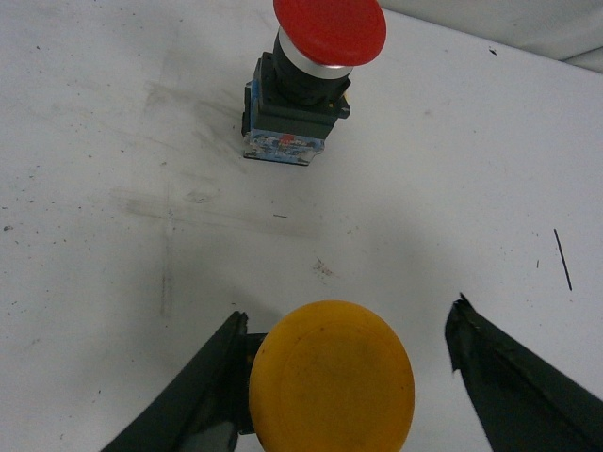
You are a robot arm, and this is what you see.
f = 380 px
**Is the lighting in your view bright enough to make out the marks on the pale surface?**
Yes, the light is soft but bright enough to show the scuffs and specks clearly.

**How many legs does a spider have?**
A spider has eight legs.

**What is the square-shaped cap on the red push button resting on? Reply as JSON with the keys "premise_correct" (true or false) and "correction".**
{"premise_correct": false, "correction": "The red push button's cap is round, not square."}

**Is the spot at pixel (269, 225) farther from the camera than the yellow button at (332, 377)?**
yes

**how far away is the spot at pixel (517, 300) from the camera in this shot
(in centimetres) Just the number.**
19.9

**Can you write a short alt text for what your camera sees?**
A robot gripper reaches around an orange-yellow button on a scuffed pale surface, with a red button further away.

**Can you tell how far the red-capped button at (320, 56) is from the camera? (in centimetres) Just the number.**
11.4

